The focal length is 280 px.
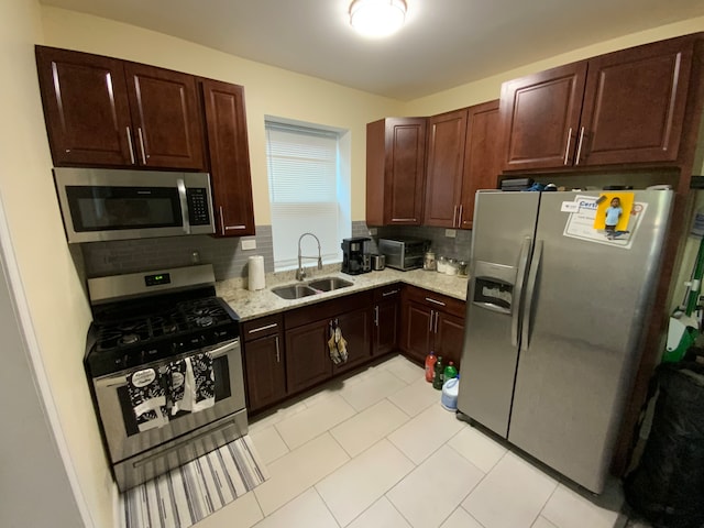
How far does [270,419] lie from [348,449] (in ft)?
2.10

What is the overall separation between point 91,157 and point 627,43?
129 inches

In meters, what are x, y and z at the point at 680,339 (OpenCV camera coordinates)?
(1.77, 0.41, 1.53)

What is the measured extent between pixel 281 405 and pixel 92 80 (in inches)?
92.0

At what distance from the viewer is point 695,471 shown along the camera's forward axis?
1.30 metres

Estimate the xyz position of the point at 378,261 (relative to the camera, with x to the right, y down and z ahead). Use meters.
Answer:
(0.29, -0.03, 3.02)

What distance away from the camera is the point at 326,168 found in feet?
9.80

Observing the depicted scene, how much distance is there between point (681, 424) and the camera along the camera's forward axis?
1324 mm

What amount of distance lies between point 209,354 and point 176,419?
1.35ft

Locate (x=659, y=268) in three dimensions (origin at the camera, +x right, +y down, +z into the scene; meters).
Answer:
(1.37, 0.02, 1.27)

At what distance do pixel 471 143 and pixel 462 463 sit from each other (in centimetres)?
238

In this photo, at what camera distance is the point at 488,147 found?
2.31 metres

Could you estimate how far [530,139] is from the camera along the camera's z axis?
183cm

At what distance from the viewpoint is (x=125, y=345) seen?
1.46 m

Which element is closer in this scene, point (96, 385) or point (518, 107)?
point (96, 385)

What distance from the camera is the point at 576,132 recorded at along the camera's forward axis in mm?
1649

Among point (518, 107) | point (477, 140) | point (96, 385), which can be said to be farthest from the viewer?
point (477, 140)

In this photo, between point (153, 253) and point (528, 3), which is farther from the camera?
point (153, 253)

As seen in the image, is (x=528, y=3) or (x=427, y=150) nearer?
(x=528, y=3)

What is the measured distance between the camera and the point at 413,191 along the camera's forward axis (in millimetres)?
2869

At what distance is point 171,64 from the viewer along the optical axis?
1.91 metres

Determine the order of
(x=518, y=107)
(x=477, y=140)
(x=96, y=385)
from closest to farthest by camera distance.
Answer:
(x=96, y=385) → (x=518, y=107) → (x=477, y=140)

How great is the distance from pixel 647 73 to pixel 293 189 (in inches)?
97.0
